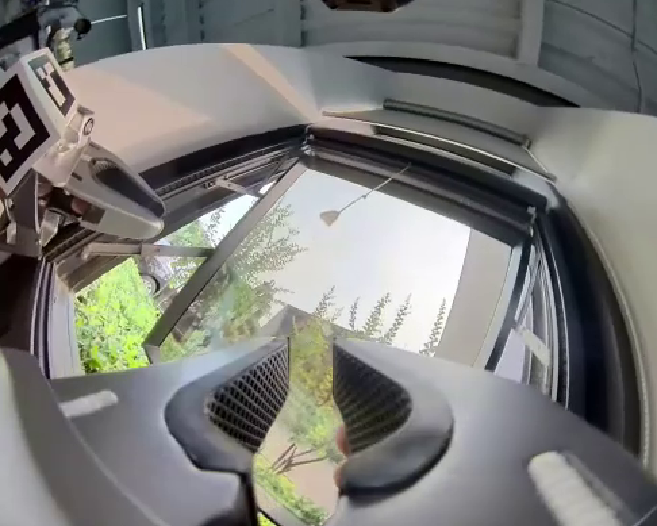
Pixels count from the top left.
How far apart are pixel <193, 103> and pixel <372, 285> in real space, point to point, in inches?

roughly 21.8 in

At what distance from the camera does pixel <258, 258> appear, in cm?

roughly 51.3 cm

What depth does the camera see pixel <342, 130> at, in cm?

roughly 51.6 cm

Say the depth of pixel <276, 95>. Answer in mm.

roughly 454 mm

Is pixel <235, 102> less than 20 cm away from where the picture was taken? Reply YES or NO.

NO

